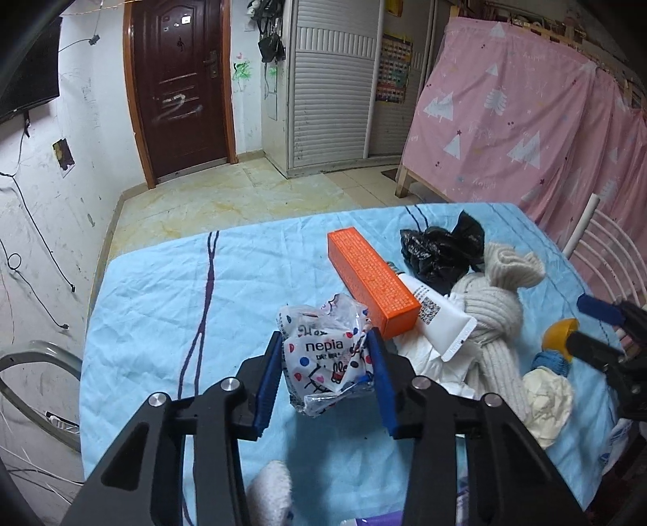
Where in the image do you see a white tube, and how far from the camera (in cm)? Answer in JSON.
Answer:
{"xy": [441, 320], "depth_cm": 13.2}

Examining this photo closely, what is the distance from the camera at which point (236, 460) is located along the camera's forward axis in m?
0.05

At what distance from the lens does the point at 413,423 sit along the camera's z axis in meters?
0.06

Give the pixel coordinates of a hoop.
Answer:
(32, 376)

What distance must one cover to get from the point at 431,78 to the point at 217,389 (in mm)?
1888

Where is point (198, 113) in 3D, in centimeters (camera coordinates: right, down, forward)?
(-111.5, -143.2, 163.7)

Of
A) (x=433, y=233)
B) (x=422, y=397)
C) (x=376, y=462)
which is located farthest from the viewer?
(x=433, y=233)

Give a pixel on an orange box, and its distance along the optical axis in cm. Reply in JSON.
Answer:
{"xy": [372, 279], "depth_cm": 15.4}

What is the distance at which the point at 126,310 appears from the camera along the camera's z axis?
0.15 m

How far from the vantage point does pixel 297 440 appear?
4.43 inches

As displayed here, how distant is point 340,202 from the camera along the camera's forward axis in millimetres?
1698

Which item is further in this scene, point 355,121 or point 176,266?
point 355,121

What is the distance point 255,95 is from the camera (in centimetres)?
174.5

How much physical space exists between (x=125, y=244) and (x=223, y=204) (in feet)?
2.57

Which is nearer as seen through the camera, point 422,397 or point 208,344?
point 422,397

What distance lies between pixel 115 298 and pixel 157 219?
175.1 centimetres

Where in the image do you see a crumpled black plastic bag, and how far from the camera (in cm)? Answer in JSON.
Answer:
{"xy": [441, 251], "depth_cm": 17.0}

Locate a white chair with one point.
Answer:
(607, 251)

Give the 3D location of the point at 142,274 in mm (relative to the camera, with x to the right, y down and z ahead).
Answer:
(-163, -2, 179)

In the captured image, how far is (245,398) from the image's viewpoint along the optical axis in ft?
0.25

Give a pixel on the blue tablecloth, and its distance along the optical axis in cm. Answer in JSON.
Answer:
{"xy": [170, 324], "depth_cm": 15.2}

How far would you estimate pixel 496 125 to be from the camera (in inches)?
38.05

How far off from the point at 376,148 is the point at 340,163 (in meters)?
0.45
